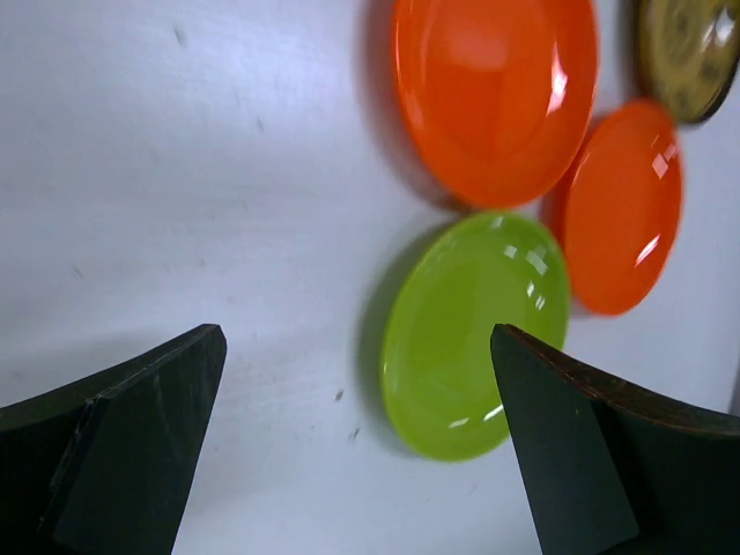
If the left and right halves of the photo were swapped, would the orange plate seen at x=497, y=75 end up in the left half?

yes

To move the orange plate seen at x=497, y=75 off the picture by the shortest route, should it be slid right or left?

right

